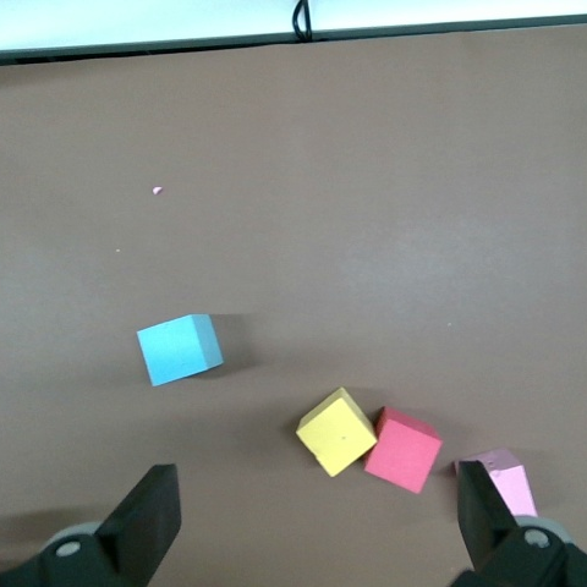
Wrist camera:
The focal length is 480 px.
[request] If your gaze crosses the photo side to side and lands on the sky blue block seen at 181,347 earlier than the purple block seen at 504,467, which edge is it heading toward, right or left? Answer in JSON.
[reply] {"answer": "right"}
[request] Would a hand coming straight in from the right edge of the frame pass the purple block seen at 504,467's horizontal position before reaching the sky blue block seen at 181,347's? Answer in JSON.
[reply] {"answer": "yes"}
